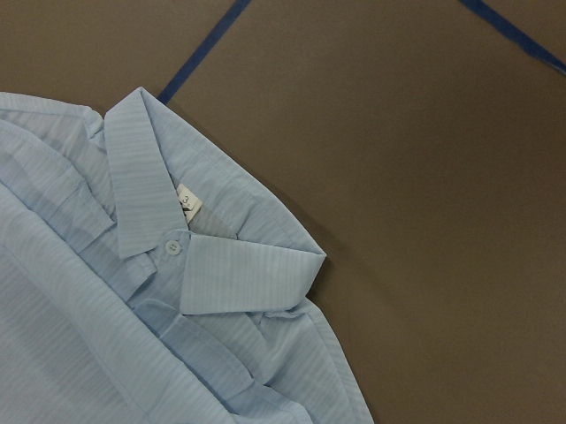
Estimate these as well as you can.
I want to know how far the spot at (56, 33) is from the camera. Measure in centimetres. About 34.8 cm.
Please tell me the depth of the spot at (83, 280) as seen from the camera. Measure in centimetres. About 33.0 cm.
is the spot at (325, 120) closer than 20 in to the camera Yes.
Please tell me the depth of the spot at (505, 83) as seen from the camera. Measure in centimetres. About 28.5 cm.
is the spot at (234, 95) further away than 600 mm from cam No.
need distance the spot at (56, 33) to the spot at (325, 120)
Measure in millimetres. About 245 mm.
